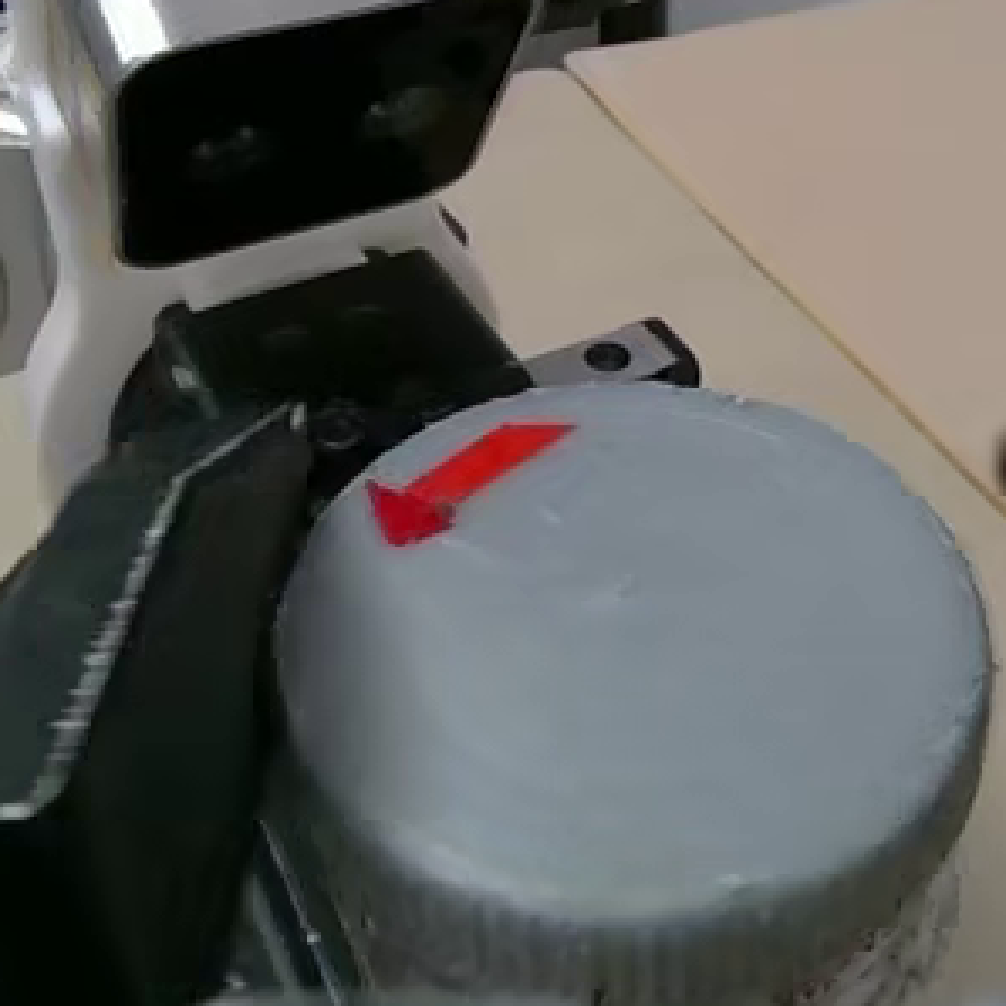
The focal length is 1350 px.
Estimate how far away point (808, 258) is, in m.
0.51
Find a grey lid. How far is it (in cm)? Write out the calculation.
Pixel: (639, 730)
Edge pixels: (285, 698), (987, 698)
Apparent size = 987 - 285 = 702 px
Real size ≈ 4.4 cm
Distance from the camera = focal length * real size / apparent size = 1350 * 4.4 / 702 = 8.5 cm
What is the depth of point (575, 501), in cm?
9.7
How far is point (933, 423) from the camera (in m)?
0.42
